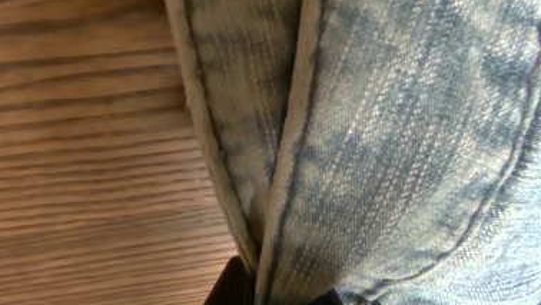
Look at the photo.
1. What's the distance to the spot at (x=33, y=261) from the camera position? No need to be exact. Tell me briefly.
16 centimetres from the camera.
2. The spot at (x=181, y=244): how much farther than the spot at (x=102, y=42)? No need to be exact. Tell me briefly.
4 centimetres more distance.
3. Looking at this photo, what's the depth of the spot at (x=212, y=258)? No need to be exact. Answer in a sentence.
It's 16 centimetres away.
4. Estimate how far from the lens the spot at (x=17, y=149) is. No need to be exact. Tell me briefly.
About 13 centimetres.
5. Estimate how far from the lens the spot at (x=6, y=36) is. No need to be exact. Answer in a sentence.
I'd estimate 11 centimetres.
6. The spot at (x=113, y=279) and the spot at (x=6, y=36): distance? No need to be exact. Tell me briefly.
Best guess: 9 centimetres.
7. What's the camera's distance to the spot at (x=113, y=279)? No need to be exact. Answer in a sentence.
It's about 16 centimetres away.
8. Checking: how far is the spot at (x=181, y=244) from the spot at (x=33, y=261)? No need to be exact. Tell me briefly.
About 5 centimetres, straight-line.
